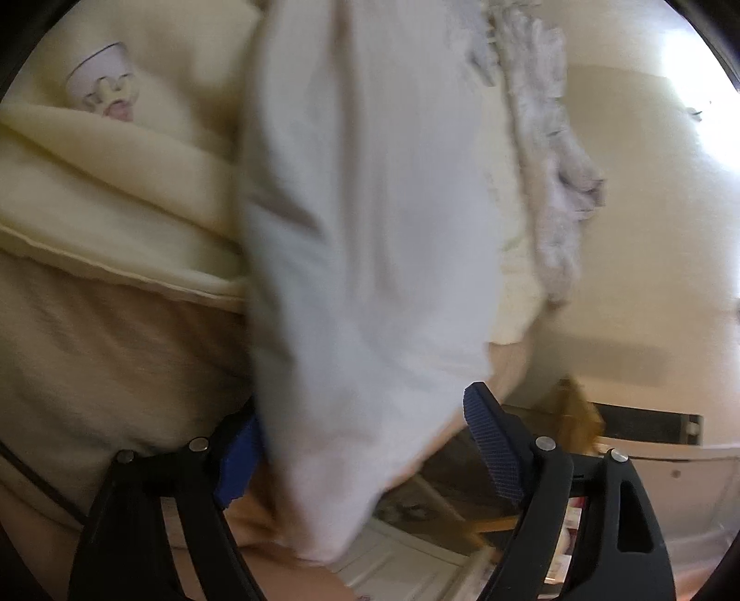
| depth reading for the surface at (452, 495) | 103.8 centimetres |
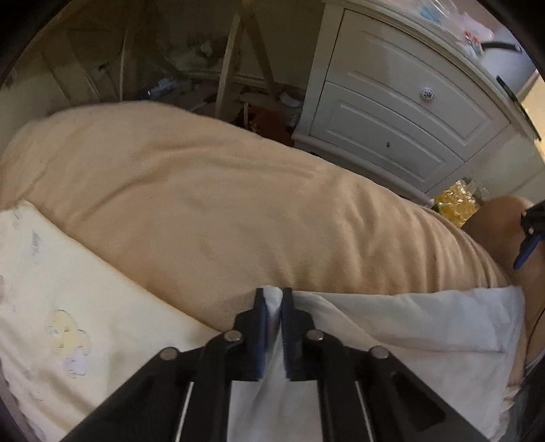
| depth reading for the surface at (183, 336) | 10.9 centimetres |
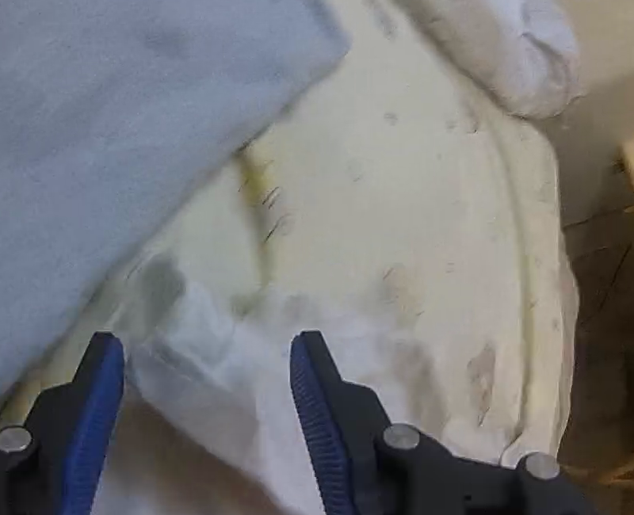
| depth reading for the surface at (391, 482) | 7.6 centimetres |
